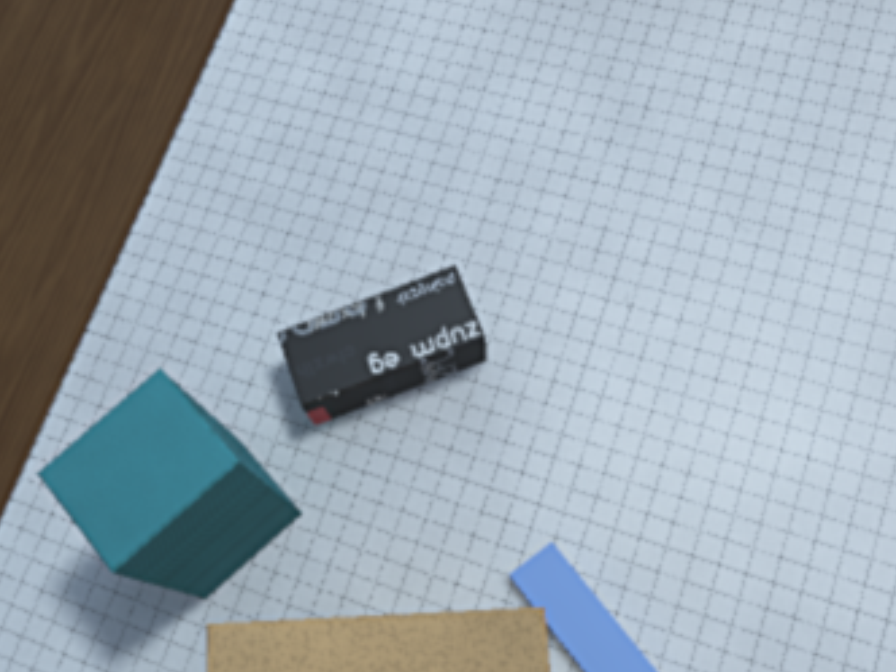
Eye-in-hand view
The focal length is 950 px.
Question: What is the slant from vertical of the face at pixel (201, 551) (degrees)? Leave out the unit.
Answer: 0

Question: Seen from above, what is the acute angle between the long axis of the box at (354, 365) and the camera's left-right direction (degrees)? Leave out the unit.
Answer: 20

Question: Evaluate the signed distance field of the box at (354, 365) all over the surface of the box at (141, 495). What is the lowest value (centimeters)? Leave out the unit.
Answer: 2.3

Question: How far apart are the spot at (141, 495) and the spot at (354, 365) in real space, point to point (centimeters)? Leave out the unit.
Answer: 9.1

